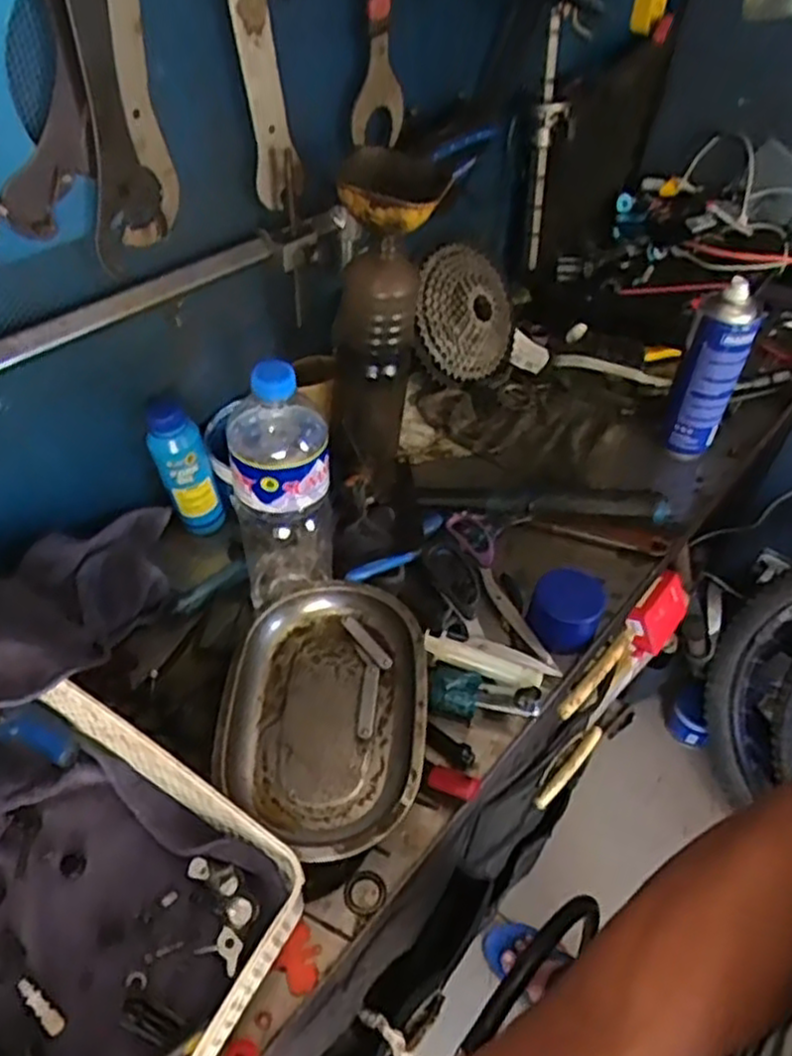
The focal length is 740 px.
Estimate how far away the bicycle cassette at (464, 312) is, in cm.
93.2
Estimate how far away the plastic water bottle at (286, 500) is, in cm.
61.6
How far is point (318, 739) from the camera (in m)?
0.561
